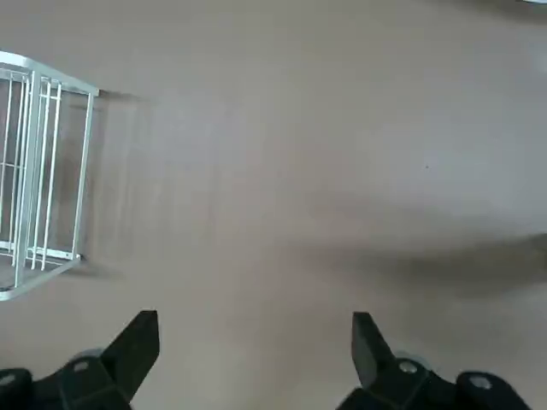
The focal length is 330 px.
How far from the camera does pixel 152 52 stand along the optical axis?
0.568m

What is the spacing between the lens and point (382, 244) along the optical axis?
61.3 centimetres

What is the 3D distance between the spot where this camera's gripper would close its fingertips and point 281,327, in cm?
50.4

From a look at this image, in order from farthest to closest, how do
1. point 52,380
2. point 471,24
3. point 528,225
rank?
point 528,225 > point 471,24 > point 52,380

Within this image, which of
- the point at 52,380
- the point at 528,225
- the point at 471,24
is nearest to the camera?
the point at 52,380

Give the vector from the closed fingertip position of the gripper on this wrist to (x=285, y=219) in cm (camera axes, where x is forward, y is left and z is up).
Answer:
(44.9, -2.7, 3.2)

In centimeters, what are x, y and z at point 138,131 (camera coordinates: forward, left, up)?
(58.3, 24.2, 13.9)

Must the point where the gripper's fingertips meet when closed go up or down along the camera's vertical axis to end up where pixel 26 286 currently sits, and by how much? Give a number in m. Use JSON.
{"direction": "down", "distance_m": 0.061}

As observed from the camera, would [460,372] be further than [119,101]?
Yes

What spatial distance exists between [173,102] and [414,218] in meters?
0.480

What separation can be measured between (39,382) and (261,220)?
1.671 feet

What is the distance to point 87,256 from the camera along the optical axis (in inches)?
23.95

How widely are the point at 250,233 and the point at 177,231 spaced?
5.28 inches

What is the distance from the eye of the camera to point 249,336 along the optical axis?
2.069ft

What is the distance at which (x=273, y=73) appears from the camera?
575 mm

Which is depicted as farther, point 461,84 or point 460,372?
point 460,372

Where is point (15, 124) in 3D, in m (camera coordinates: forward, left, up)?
(0.576, 0.454, 0.150)

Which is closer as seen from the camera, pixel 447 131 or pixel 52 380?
pixel 52 380

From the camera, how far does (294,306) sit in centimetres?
62.4

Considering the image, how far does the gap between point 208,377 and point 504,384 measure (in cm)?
64.5

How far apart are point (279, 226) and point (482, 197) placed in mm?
376

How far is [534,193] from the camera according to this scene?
23.81 inches

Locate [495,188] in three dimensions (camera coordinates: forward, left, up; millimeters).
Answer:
(603, -404, 39)

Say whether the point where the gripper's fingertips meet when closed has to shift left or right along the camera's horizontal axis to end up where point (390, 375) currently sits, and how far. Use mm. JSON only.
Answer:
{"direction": "right", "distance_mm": 41}

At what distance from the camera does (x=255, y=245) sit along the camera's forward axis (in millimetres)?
610

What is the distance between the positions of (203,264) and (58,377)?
20.68 inches

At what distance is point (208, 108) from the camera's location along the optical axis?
22.85 inches
